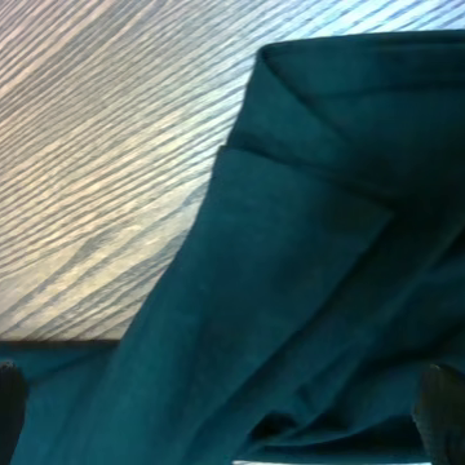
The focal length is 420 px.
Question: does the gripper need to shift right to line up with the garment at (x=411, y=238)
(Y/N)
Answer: Y

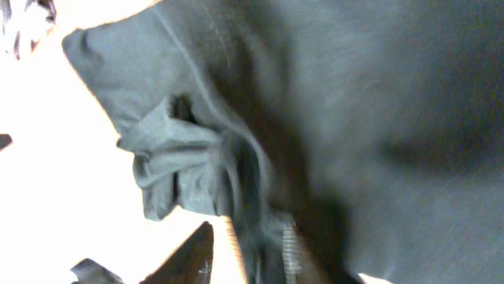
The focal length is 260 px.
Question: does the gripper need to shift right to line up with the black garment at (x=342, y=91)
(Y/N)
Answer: Y

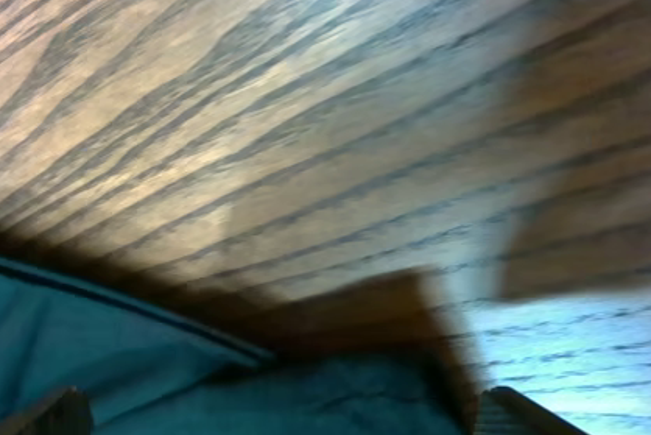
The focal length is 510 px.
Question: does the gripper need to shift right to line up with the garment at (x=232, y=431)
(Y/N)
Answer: N

